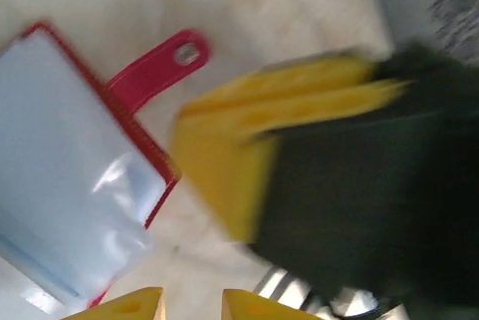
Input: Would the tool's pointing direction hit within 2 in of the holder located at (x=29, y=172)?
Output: no
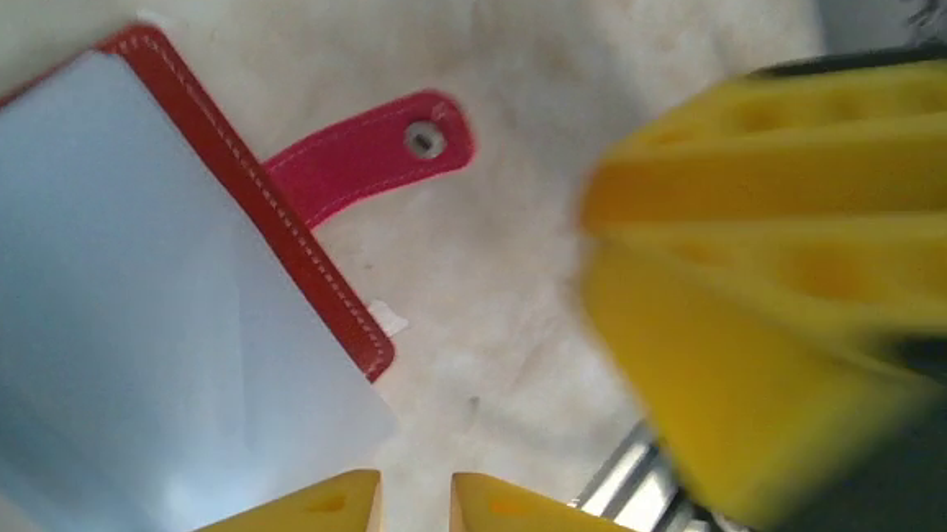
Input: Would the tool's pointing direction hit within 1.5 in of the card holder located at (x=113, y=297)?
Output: no
